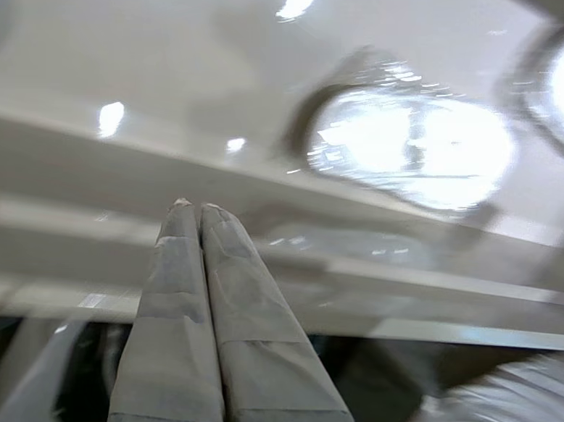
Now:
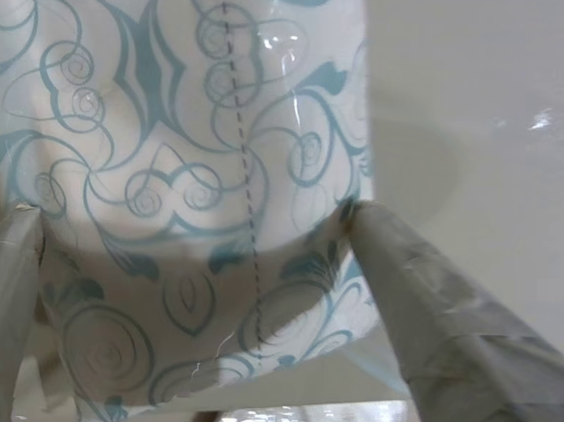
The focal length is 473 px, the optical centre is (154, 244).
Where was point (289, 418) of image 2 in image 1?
[398, 117]
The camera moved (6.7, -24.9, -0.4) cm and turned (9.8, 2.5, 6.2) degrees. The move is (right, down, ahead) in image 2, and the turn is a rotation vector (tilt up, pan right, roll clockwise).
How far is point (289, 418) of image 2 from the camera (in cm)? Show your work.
Same point in image 1: (398, 117)
Lens distortion: small
Without the rotation = (398, 117) rotated by (-9.8, -2.5, -6.2) degrees = (355, 179)
Disparity in y = 179 - 418 = -239 px
Pixels from centre = 179 - 244 = -65 px
Depth = (focal length * move down - pixels from centre * move ahead) / disparity = (473 * (-24.9) - (-65) * (-0.4)) / (-239) = (-11777.7 - 26) / (-239) = -11803.7 / (-239) = 49.4 cm
